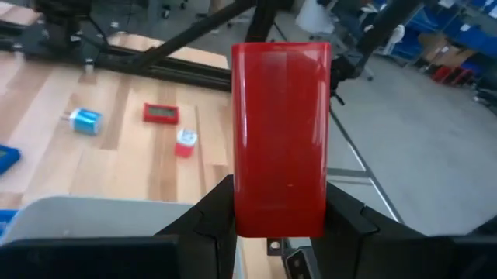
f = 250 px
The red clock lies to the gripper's left.
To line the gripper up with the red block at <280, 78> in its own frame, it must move 4.7 cm up.
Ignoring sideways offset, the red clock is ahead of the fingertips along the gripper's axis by 35.1 cm.
